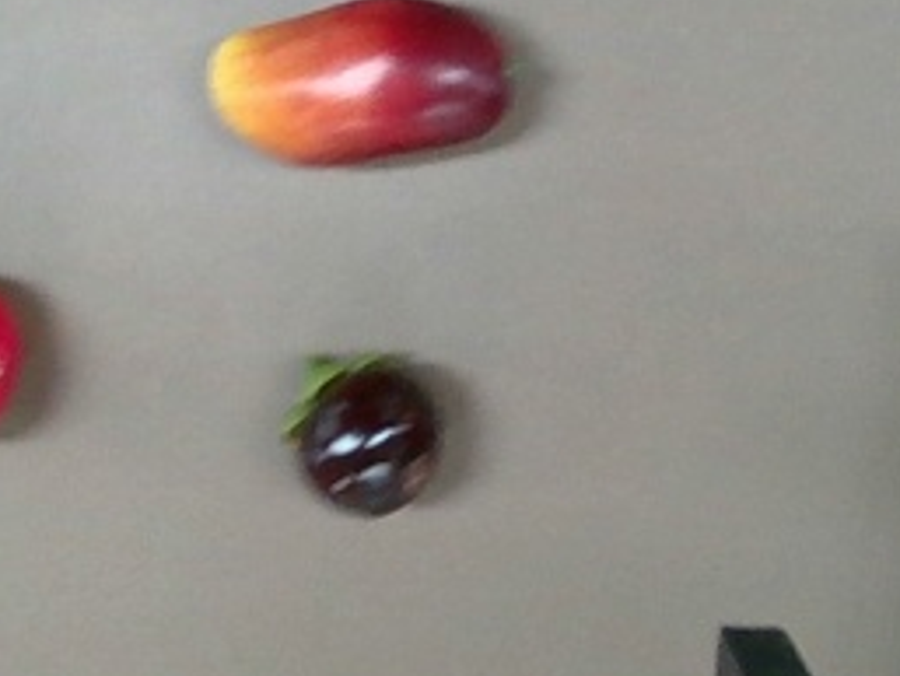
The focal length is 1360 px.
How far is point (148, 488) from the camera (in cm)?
60.3
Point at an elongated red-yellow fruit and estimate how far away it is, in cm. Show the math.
Location: (376, 78)
Edge pixels: (216, 106), (502, 54)
Apparent size = sqrt((502 - 216)^2 + (106 - 54)^2) = 291 px
Actual size ≈ 11.6 cm
Distance = focal length * actual size / apparent size = 1360 * 11.6 / 291 = 54.2 cm
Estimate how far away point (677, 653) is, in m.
0.556
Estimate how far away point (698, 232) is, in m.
0.547
